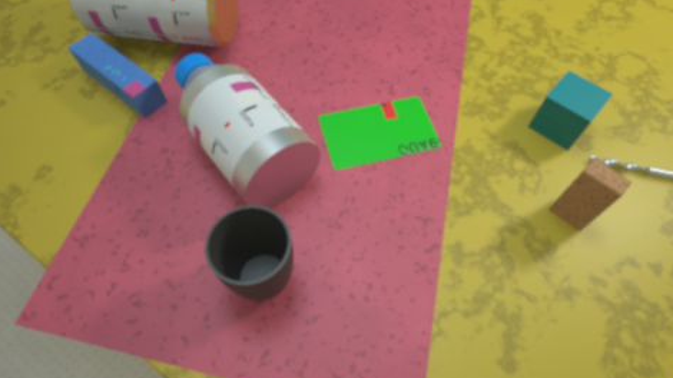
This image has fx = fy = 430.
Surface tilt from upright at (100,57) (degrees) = 90
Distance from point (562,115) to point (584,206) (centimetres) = 7.5
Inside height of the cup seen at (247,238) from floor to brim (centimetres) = 5.4
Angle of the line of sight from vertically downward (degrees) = 30
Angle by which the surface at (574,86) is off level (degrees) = 0
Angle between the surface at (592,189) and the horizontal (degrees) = 90
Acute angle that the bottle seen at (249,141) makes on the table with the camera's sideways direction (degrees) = 52
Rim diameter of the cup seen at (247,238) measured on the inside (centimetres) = 4.3
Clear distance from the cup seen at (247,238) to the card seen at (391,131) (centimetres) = 7.7
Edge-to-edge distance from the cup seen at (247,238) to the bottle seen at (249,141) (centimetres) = 1.9
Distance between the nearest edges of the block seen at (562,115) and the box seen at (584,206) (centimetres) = 4.5
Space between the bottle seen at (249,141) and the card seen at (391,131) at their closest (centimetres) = 2.1
